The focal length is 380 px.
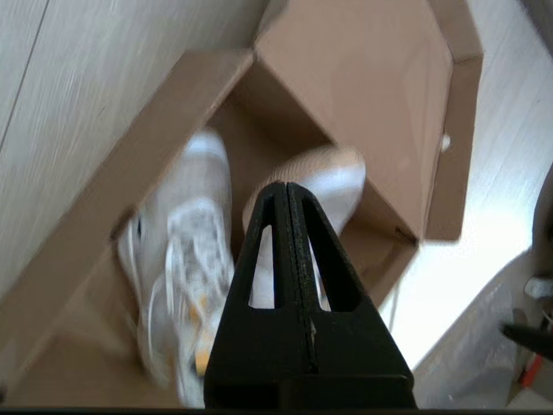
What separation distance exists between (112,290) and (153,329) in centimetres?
7.1

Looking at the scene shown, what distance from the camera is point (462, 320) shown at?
931 mm

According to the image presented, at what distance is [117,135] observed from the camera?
353 mm

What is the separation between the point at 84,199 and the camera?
1.082 ft

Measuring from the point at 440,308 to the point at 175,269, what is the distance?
726mm

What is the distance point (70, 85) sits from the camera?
0.32 meters

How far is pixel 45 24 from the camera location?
0.964 feet

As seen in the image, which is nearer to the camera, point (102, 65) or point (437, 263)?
point (102, 65)

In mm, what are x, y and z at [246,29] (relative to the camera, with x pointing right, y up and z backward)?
(-33, 187, -401)

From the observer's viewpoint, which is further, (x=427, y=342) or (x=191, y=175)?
(x=427, y=342)

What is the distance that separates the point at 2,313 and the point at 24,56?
0.713 ft

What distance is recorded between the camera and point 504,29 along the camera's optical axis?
0.68 m

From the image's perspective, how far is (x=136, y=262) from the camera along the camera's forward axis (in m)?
0.34

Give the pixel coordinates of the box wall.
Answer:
(140, 165)

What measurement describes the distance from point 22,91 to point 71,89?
0.04 metres

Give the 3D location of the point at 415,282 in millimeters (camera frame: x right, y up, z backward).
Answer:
(274, -151, -778)

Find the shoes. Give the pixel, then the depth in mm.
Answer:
[193, 252], 335 mm

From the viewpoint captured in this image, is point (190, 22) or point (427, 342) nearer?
point (190, 22)

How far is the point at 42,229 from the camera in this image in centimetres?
33.8
